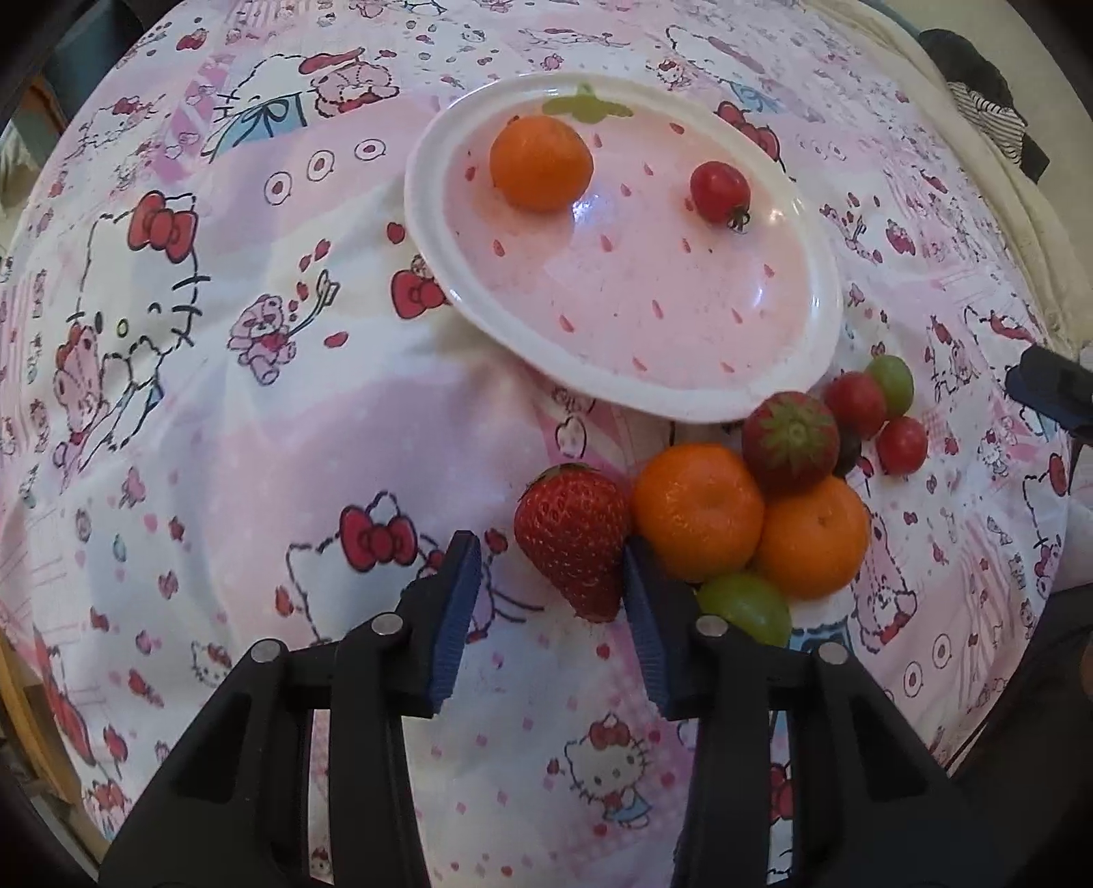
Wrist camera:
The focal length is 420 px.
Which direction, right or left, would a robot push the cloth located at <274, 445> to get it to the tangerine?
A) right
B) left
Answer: A) right
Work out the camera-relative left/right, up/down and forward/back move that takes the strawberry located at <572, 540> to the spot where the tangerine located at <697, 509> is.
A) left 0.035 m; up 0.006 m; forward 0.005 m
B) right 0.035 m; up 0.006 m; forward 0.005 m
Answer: B) right 0.035 m; up 0.006 m; forward 0.005 m
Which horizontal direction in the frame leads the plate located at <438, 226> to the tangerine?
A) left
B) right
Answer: B) right
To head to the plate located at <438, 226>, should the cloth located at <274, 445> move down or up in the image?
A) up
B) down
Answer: A) up
